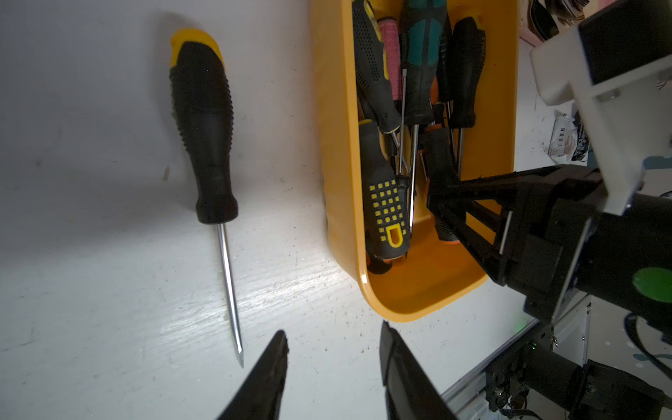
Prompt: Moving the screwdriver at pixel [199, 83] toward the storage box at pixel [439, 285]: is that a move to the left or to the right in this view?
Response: right

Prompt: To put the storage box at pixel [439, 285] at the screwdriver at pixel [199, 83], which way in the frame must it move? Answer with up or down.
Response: up

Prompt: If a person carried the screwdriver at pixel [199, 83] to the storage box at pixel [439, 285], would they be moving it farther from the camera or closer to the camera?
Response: farther

